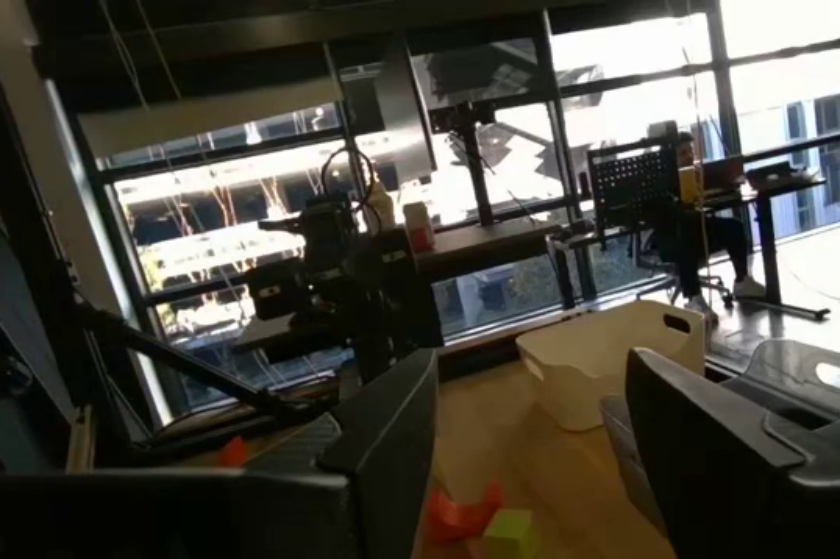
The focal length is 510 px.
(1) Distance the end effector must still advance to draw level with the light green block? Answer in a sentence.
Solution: The approach depth from the fingertips to the light green block is about 18.1 centimetres.
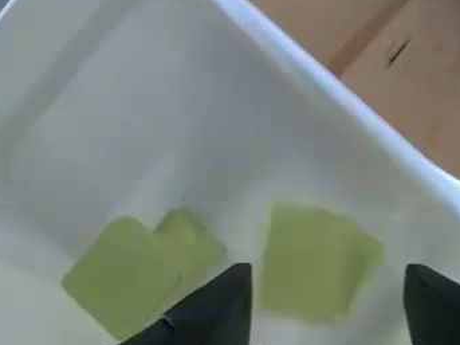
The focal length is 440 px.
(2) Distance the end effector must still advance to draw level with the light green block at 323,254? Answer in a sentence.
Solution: The approach depth from the fingertips to the light green block at 323,254 is about 5.3 centimetres.
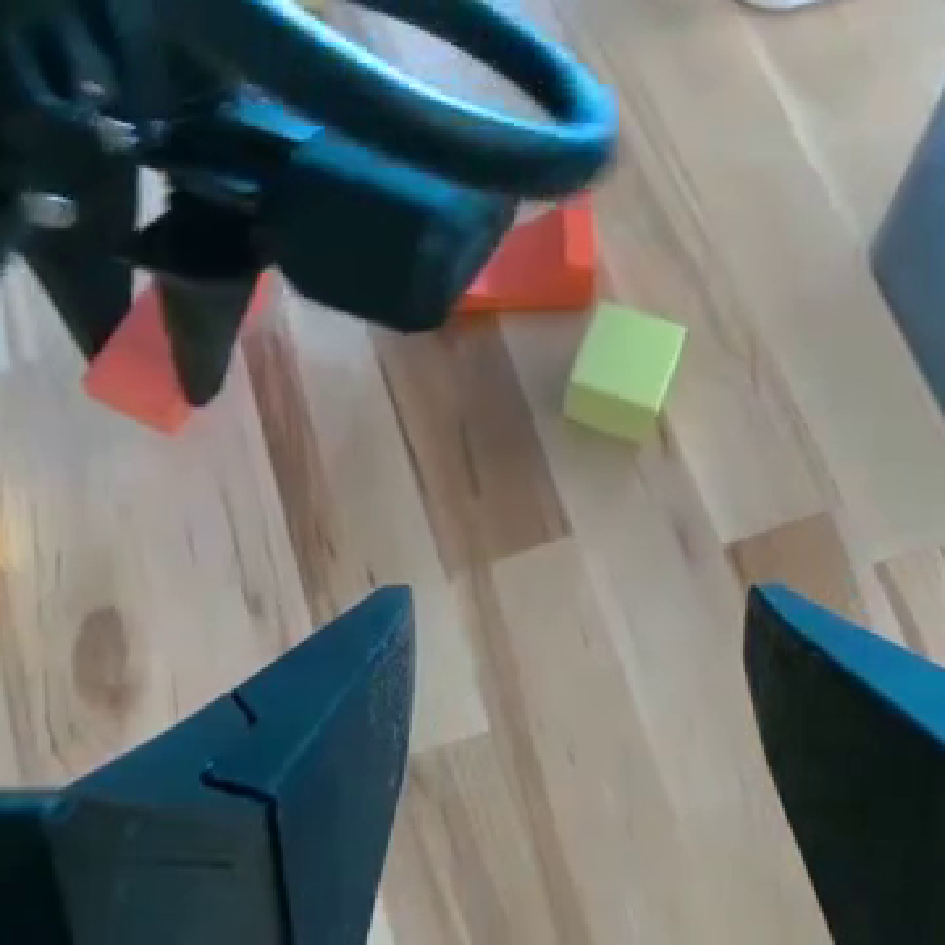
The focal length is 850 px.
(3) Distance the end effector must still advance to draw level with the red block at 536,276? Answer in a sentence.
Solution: The approach depth from the fingertips to the red block at 536,276 is about 20.0 centimetres.
